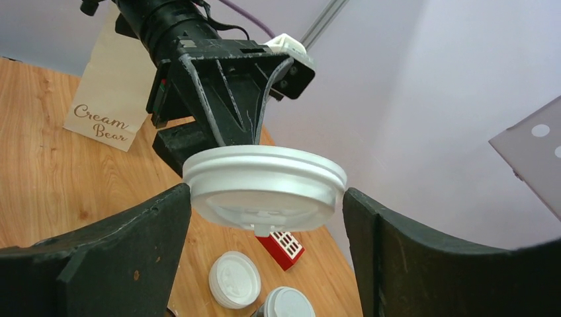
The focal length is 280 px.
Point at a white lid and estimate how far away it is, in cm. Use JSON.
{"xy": [267, 188], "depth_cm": 12.4}
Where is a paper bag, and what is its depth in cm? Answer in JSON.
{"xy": [106, 115], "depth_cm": 48.8}
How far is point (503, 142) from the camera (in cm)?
45.4
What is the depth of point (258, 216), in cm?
14.9
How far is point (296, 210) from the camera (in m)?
0.14
